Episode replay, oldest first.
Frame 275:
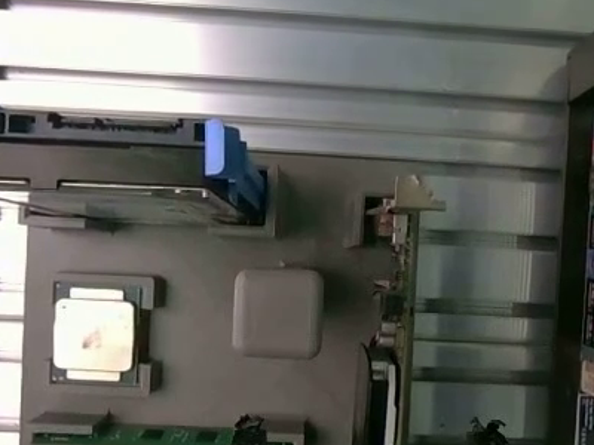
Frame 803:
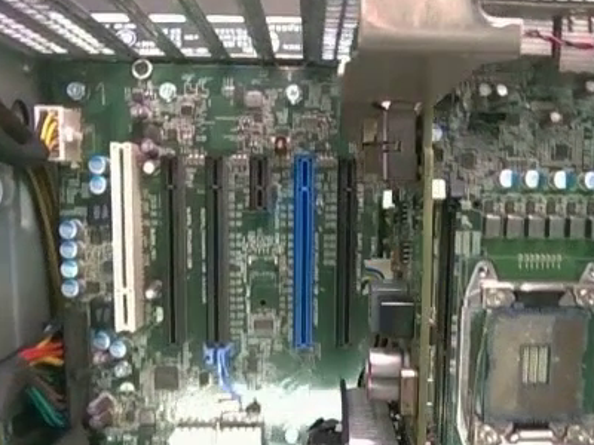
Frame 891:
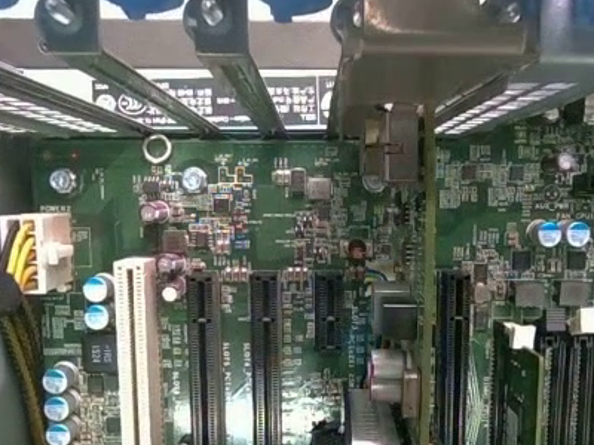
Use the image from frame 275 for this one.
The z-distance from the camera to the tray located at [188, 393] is 33 cm.
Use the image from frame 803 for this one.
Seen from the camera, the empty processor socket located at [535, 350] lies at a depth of 28 cm.
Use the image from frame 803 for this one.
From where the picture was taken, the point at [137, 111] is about 27 cm away.
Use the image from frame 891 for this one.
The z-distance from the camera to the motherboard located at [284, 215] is 19 cm.
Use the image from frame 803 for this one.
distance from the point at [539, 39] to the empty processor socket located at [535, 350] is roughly 15 cm
